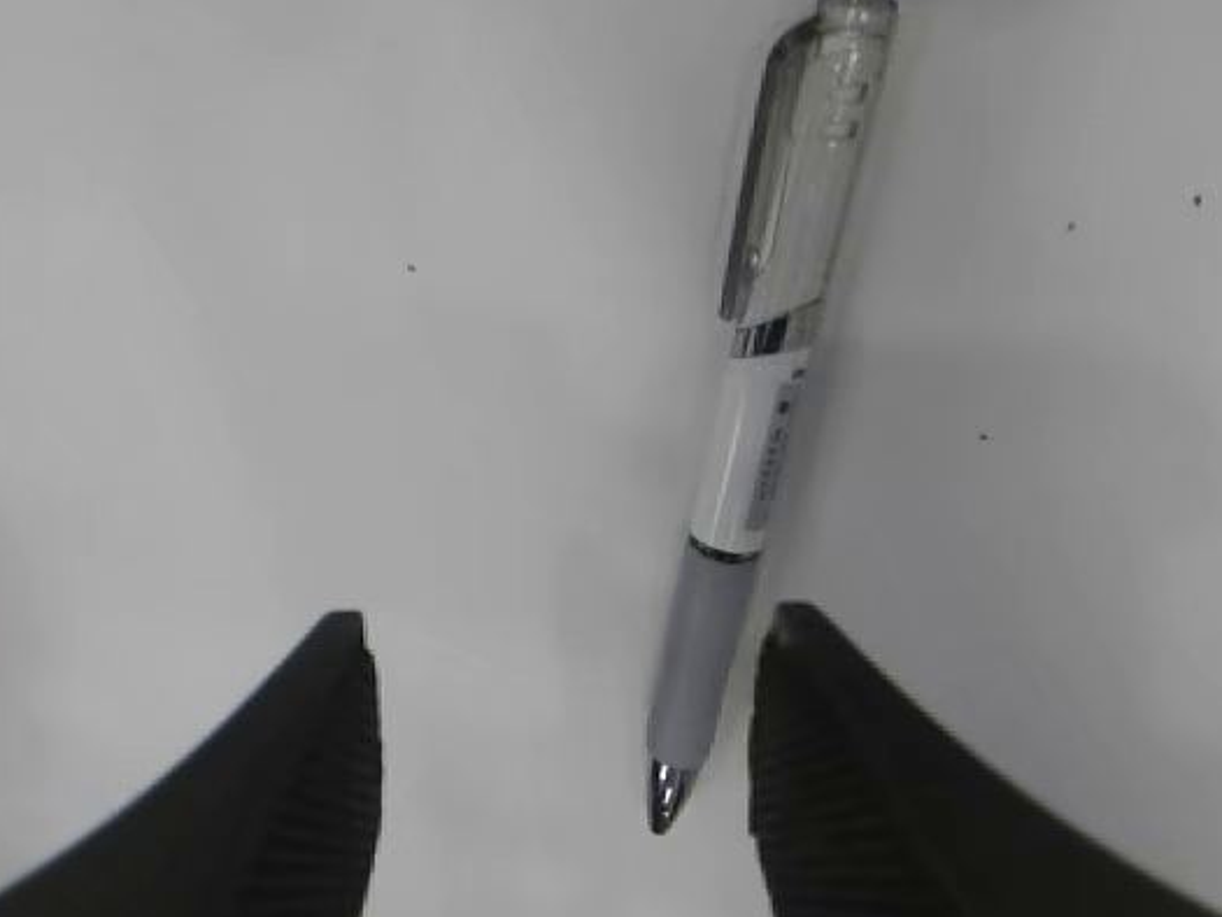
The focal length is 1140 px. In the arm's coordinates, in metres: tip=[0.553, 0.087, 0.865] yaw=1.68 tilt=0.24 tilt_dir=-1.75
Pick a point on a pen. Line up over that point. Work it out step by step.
Pen: pixel (764, 422)
Spot straight below the gripper: (648, 408)
Error right in the picture ~ 0.018 m
Error up in the picture ~ 0.003 m
Picture right, in the arm's axes = (cos(yaw), sin(yaw)) = (cos(1.68), sin(1.68)) = (-0.109, 0.994)
Picture up, in the arm's axes = (-sin(yaw), cos(yaw)) = (-0.994, -0.109)
Move = error right * picture right + error up * picture up = 0.018 * (-0.109, 0.994) + 0.003 * (-0.994, -0.109) = (-0.005, 0.018) m
Target = tip + move = (0.553, 0.087) + (-0.005, 0.018) = (0.548, 0.105) m
Length of the move = sqrt((-0.005)**2 + 0.018**2) = 0.019 m
Lined up before the move (within 0.02 m)? 0.019 < 0.02, so yes
